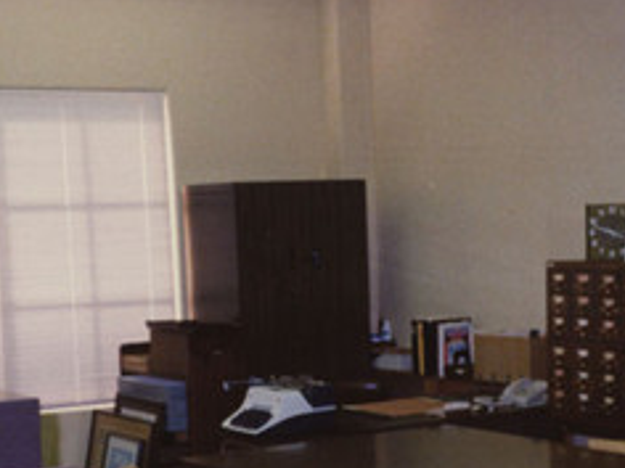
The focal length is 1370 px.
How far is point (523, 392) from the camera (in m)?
6.379
